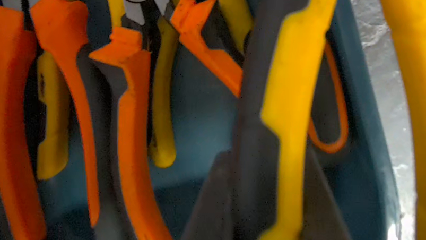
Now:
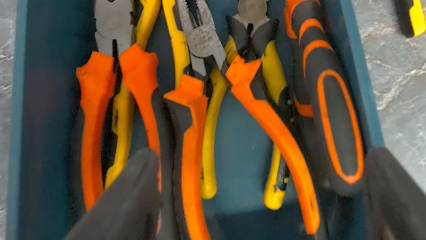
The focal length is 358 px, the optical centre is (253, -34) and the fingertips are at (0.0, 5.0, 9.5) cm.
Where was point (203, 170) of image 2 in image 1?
[155, 136]
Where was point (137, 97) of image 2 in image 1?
[57, 59]
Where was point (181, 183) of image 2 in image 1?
[117, 160]
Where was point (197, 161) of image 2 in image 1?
[138, 130]
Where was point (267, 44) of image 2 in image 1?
out of view
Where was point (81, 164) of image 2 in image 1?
out of view
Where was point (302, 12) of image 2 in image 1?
out of view
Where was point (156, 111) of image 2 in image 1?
[83, 73]
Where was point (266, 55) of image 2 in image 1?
out of view
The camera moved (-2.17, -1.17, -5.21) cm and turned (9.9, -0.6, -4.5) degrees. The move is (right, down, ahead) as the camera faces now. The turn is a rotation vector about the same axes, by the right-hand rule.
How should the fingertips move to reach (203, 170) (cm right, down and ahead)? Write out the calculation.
Same point in image 1: (155, 136)
Lens distortion: small
With the camera's turn undone = (155, 136) rotated by (-9.9, 0.6, 4.5) degrees = (132, 209)
Shift in x = 132 - 203 = -71 px
Pixels from centre = 132 - 253 = -121 px
Depth = (focal length * move right - pixels from centre * move ahead) / shift = (358 * (-2.17) - (-121) * (-5.21)) / (-71) = (-776.86 - 630.41) / (-71) = -1407.27 / (-71) = 19.8 cm
Right of the camera ~ -2.8 cm
Down from the camera ~ 10.5 cm
Offset = (right, down, depth) - fingertips = (-2.8, 10.5, 19.8) - (0.0, 5.0, 9.5) = (-2.8, 5.5, 10.3) cm
Would the fingertips close on that exact spot? no
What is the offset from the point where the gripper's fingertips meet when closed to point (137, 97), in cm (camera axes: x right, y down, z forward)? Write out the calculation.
Same point in image 1: (57, 59)
Lens distortion: small
With the camera's turn undone = (57, 59) rotated by (-9.9, 0.6, 4.5) degrees = (41, 111)
Shift in x = 41 - 137 = -96 px
Pixels from centre = 41 - 253 = -212 px
Depth = (focal length * move right - pixels from centre * move ahead) / shift = (358 * (-2.17) - (-212) * (-5.21)) / (-96) = (-776.86 - 1104.52) / (-96) = -1881.38 / (-96) = 19.6 cm
Right of the camera ~ -6.4 cm
Down from the camera ~ 6.7 cm
Offset = (right, down, depth) - fingertips = (-6.4, 6.7, 19.6) - (0.0, 5.0, 9.5) = (-6.4, 1.7, 10.1) cm
Would the fingertips close on that exact spot? no
